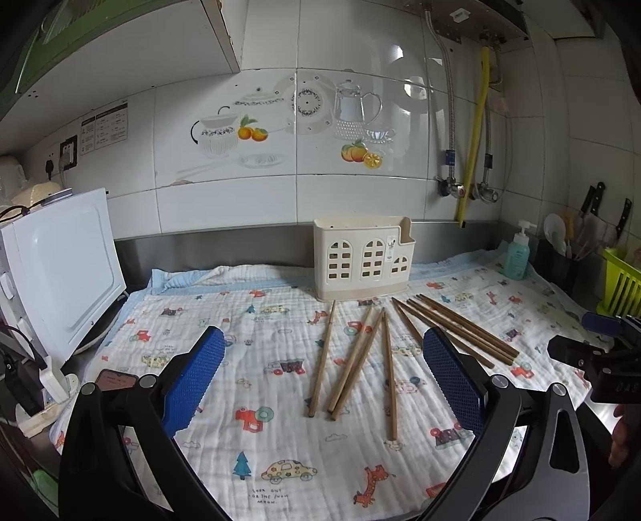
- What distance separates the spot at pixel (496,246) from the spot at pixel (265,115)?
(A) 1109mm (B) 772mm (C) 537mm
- B
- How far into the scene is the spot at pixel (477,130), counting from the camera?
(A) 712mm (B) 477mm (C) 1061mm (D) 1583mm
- B
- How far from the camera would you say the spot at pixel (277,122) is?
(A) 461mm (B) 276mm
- A
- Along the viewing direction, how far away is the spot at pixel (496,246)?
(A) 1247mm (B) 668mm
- B
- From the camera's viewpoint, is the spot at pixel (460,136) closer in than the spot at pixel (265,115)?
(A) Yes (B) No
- B
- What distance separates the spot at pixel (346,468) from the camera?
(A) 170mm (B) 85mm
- A
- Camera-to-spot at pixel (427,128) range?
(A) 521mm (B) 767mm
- A
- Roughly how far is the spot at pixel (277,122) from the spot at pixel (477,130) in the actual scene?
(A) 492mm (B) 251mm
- A
